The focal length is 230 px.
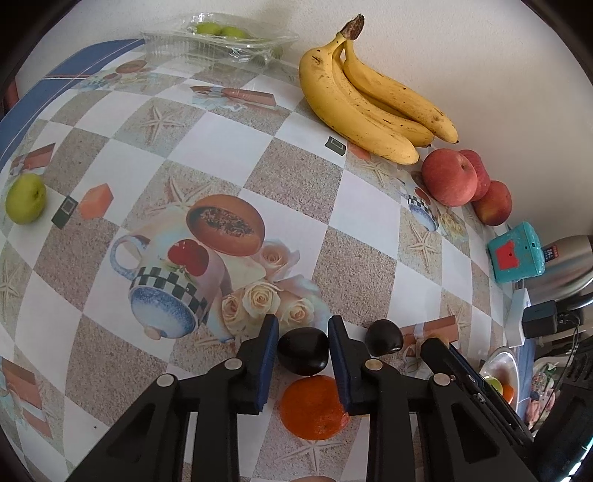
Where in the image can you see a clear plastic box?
(222, 39)

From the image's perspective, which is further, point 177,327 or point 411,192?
point 411,192

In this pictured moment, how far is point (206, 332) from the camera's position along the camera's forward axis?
4.60 inches

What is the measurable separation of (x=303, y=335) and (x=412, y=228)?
0.497ft

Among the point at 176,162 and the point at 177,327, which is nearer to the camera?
the point at 177,327

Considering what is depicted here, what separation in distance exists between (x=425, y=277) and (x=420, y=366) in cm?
8.1

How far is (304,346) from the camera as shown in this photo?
0.112m

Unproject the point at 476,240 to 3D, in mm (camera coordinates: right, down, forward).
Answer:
(255, -29, 257)

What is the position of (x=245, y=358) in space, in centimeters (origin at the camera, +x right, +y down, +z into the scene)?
(-2.2, 3.9, 8.3)

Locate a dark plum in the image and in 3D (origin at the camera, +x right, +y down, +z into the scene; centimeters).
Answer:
(302, 353), at (0.1, 4.7, 11.1)

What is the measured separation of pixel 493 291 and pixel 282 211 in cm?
32.3

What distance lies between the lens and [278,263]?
0.473ft

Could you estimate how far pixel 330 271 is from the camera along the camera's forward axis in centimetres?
15.5

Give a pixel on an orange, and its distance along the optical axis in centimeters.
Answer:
(314, 408), 9.4 centimeters

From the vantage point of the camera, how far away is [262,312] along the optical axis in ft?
0.432

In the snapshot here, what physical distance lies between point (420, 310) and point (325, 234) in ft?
0.350

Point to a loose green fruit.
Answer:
(25, 198)

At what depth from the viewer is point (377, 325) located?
14.1 centimetres

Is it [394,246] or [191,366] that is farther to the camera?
[394,246]

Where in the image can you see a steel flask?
[566,267]

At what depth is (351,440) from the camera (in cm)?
12.2

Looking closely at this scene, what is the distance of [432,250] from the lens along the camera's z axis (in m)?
0.203
